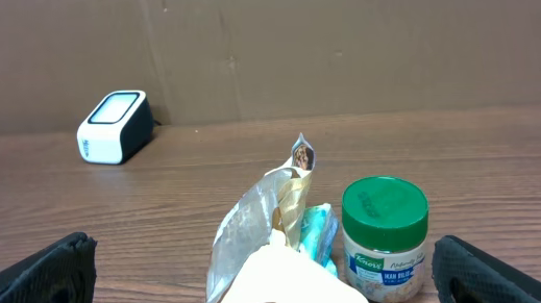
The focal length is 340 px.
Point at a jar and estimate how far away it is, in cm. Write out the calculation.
Position in the image: (385, 202)
Edges: (344, 240), (424, 240)
Apparent span = 424 − 344 = 80 px
Real span ≈ 5.9 cm
Distance from the camera = focal length × real span ÷ apparent span = 340 × 5.9 ÷ 80 = 25.1 cm
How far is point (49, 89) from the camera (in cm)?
70.5
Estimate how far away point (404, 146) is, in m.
0.498
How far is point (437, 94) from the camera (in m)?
0.586
